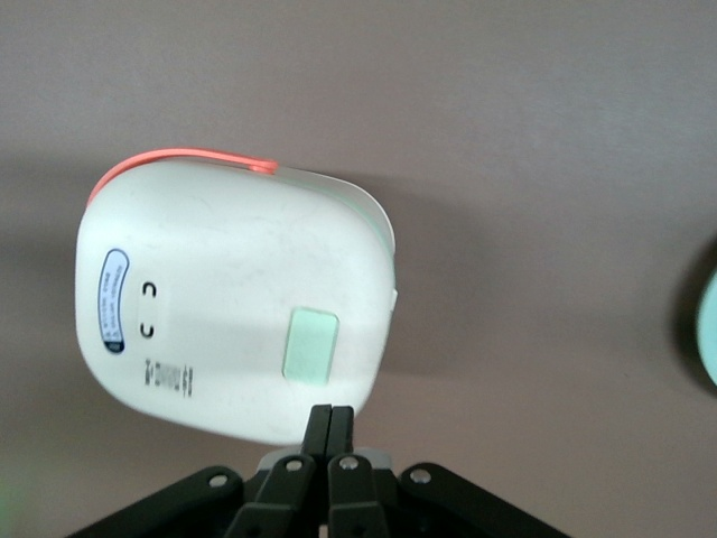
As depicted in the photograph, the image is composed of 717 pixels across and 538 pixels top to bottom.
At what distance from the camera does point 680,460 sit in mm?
424

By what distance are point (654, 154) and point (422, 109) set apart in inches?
7.83

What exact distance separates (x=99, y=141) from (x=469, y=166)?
35.0cm

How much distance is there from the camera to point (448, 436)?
0.45 metres

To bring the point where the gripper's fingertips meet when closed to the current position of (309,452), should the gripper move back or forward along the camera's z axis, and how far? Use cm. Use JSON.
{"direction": "back", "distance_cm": 3.6}

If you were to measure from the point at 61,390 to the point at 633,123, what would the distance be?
641 millimetres

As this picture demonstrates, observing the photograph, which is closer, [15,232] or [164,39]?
[164,39]

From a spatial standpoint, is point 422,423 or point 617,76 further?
point 422,423

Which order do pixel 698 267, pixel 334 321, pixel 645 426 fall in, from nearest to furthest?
pixel 334 321 < pixel 698 267 < pixel 645 426

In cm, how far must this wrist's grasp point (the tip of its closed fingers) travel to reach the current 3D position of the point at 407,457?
34.2

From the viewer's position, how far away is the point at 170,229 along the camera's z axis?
0.23 meters

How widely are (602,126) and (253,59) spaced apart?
0.30m

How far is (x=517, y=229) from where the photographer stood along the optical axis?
1.273ft

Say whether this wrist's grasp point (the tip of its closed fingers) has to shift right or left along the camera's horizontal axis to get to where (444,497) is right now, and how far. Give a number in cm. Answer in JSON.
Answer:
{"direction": "right", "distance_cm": 2.8}

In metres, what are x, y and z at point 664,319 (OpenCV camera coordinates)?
(0.276, 0.046, 0.392)

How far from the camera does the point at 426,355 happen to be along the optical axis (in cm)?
42.7

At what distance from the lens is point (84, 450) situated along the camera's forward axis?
1.660 ft

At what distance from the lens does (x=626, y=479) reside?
435 mm

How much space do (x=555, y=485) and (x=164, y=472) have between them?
1.432ft

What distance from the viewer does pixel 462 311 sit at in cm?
41.2

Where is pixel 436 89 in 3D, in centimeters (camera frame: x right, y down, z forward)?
(6.2, -15.4, 36.7)

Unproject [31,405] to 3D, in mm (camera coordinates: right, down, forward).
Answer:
(-386, 158, 498)

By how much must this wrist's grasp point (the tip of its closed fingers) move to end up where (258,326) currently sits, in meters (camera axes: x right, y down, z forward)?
(-0.048, -0.022, 0.083)

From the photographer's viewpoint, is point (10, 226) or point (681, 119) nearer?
point (681, 119)

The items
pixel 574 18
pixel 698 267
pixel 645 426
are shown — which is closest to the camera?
pixel 574 18

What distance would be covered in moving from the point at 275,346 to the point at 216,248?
6.3 cm

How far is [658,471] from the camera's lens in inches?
16.91
